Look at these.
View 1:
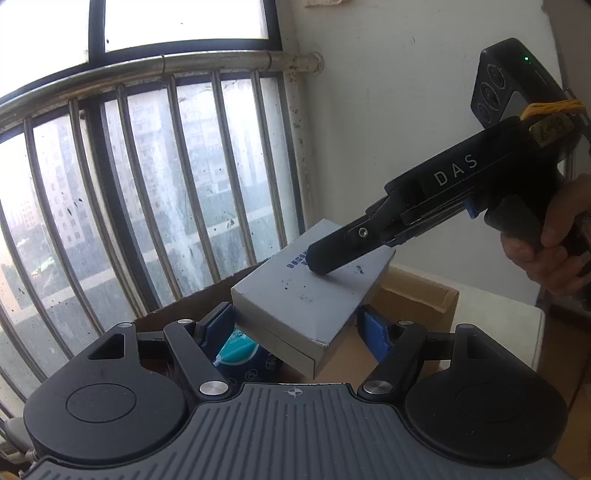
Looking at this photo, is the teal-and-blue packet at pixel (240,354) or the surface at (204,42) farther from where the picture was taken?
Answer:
surface at (204,42)
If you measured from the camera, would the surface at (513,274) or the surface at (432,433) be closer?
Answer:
surface at (432,433)
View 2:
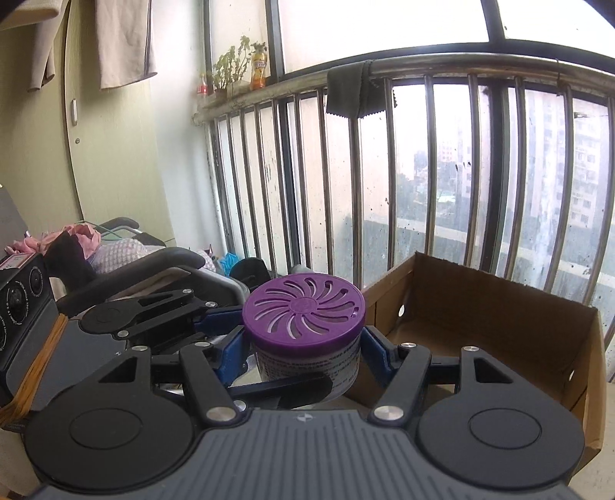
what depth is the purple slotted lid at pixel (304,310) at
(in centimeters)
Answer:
11.7
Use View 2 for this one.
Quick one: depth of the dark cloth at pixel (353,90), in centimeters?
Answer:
69.6
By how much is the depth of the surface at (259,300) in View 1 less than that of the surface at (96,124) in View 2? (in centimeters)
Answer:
56.1
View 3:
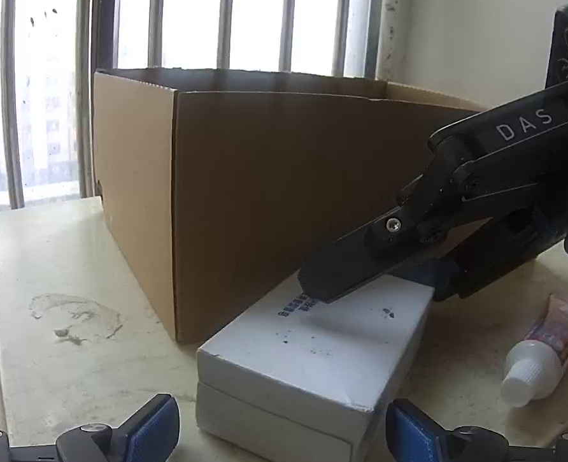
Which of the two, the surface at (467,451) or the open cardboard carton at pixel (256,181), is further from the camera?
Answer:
open cardboard carton at pixel (256,181)
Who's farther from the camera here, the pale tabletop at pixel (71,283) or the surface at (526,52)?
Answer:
surface at (526,52)
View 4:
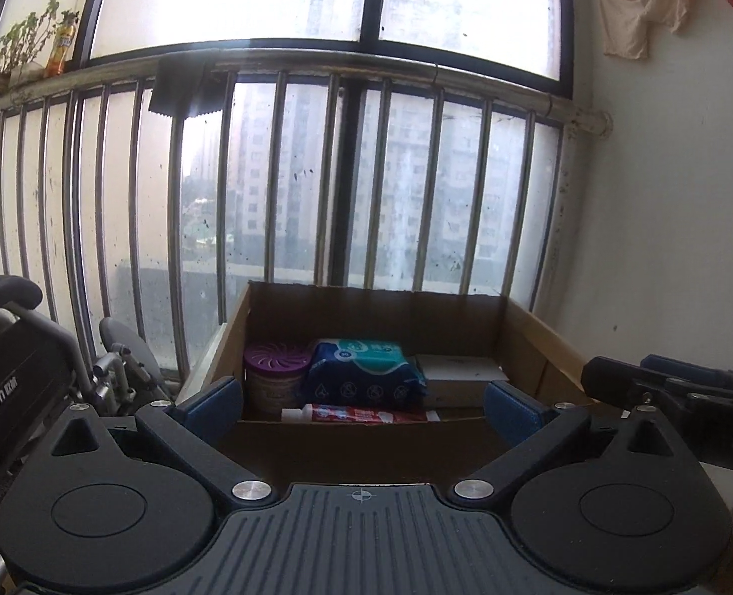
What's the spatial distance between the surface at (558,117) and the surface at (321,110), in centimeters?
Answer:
62.3
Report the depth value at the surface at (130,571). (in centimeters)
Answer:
3.6
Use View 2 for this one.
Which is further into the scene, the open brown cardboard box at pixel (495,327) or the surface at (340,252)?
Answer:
surface at (340,252)
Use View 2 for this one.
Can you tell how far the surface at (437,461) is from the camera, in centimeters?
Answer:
4.0
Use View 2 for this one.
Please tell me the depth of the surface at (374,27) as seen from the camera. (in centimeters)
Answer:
69.7
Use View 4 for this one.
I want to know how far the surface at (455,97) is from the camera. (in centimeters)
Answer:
81.8
